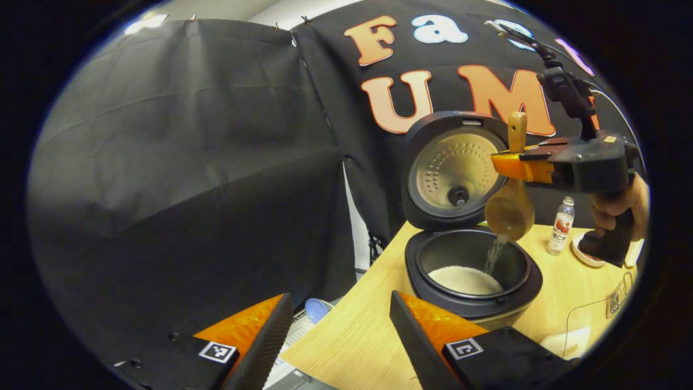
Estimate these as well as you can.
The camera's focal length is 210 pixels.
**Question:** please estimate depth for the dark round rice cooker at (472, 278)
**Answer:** 33.2 centimeters, roughly.

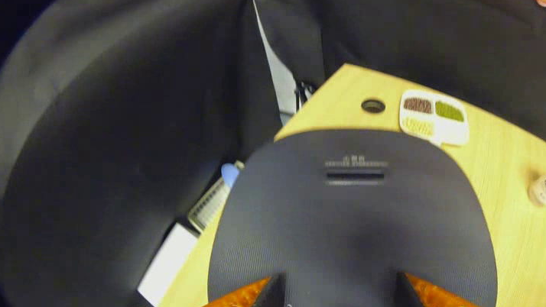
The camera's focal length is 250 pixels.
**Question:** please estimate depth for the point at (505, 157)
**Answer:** 34.3 centimeters, roughly.

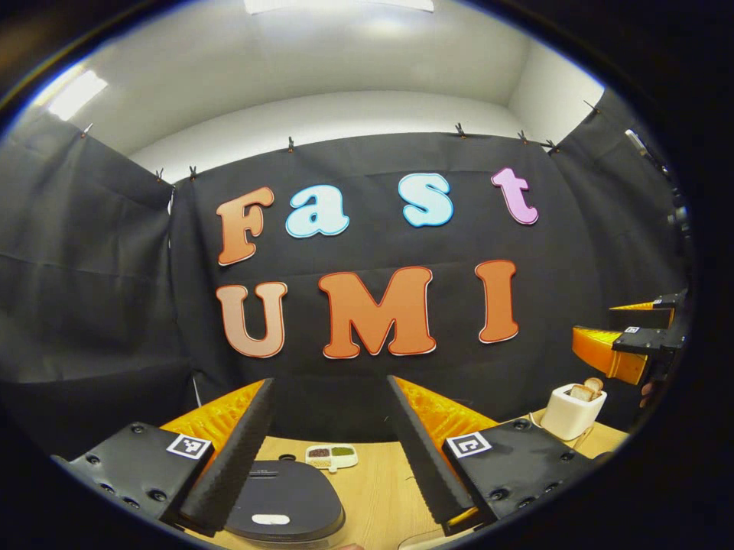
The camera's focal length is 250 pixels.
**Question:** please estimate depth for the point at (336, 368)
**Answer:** 72.4 centimeters, roughly.

